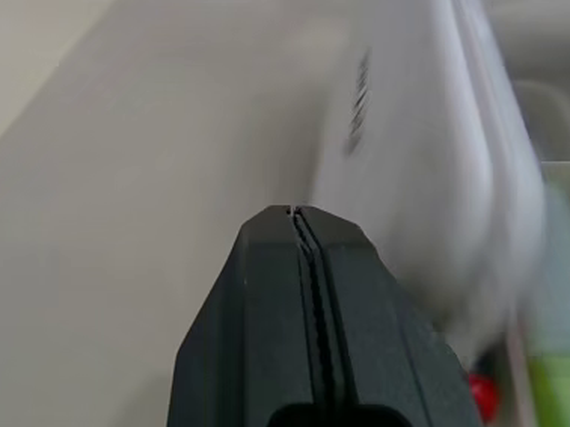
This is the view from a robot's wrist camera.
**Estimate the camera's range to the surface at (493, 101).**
10.2 centimeters

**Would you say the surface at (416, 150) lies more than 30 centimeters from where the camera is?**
No

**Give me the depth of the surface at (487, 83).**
10.7 centimeters

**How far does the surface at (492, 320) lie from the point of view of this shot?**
8.9 centimeters

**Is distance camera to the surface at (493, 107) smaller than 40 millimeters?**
No

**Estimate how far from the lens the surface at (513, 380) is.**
16.0 centimeters

